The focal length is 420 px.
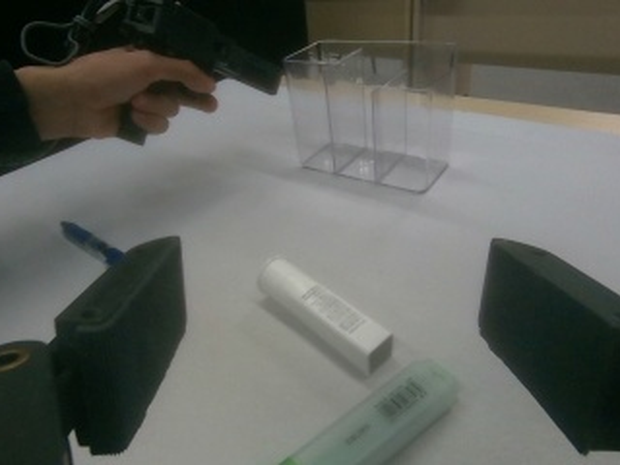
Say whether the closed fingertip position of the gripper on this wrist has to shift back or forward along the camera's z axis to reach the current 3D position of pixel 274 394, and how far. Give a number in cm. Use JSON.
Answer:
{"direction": "forward", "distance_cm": 10.1}

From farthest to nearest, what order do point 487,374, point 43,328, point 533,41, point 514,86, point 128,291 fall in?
point 514,86 > point 533,41 > point 43,328 > point 487,374 > point 128,291

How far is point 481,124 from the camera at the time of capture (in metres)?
0.435

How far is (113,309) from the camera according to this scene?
0.063m

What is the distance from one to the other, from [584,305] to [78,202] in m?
0.432

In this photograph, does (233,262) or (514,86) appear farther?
(514,86)

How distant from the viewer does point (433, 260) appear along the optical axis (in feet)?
0.920

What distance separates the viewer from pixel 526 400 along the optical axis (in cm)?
19.7

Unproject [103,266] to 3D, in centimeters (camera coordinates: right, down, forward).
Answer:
(-15.9, 2.6, 31.7)

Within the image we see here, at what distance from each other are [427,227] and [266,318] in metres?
0.136

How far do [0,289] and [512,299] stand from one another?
1.158ft

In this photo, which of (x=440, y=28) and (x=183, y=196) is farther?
(x=440, y=28)

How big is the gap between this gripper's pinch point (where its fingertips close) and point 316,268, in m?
0.176

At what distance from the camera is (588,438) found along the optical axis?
2.87 inches

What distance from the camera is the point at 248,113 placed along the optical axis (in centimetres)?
54.2

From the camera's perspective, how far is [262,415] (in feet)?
0.672

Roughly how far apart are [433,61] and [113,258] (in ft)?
0.948

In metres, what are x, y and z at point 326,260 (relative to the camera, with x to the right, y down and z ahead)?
(0.011, 0.019, 0.293)

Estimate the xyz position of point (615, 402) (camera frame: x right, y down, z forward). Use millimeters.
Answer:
(50, 28, 70)

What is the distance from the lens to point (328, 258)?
0.968ft

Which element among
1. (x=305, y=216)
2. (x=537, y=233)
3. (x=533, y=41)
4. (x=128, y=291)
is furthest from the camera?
(x=533, y=41)

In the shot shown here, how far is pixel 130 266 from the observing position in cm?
7.6

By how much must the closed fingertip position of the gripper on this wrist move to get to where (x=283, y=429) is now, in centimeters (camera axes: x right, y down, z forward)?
(-1.7, 8.6, 8.6)

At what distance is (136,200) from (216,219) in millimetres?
98

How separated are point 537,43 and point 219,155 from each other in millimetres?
1459

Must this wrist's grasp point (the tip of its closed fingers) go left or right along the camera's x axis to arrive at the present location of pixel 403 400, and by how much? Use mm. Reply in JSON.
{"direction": "right", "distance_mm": 37}

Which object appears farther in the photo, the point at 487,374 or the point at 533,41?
the point at 533,41
